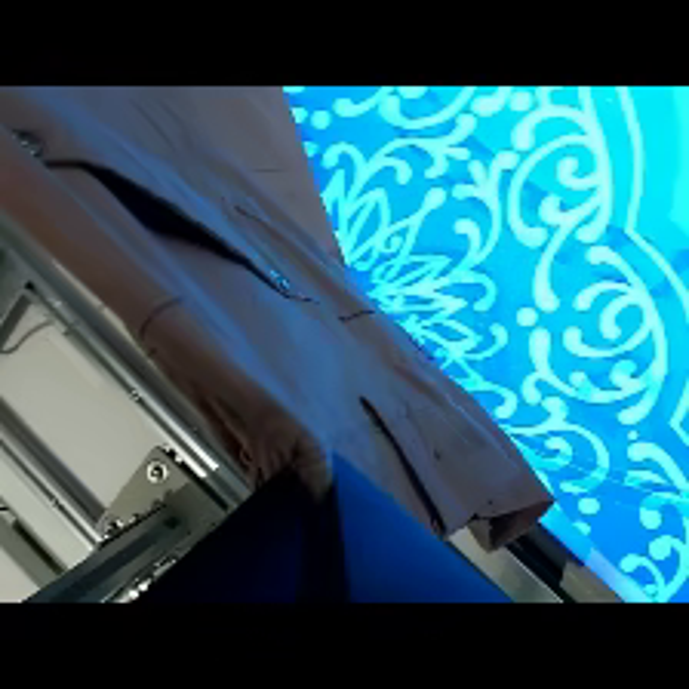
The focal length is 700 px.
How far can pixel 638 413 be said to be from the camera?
0.472 meters

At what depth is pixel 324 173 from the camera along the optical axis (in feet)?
1.675

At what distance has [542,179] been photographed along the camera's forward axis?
47.2 centimetres

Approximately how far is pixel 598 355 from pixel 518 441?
80mm

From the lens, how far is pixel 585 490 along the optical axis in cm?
49.0

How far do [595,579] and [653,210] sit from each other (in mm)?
253

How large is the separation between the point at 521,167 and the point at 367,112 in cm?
11.3

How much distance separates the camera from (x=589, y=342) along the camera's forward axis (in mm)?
476

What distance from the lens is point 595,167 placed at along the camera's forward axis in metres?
0.461

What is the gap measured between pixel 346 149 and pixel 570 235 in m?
0.166

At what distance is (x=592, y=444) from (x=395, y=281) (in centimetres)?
17.7

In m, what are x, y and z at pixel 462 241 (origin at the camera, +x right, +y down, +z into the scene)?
(0.114, -0.099, 0.493)

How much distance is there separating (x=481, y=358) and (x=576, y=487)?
11.1 cm

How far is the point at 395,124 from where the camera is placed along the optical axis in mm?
491

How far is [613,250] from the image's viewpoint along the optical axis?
46.4 centimetres

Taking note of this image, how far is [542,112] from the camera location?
46.5cm

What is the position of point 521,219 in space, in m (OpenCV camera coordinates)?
(0.151, -0.111, 0.479)

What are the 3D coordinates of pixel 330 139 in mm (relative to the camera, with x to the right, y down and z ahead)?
(22, -174, 505)
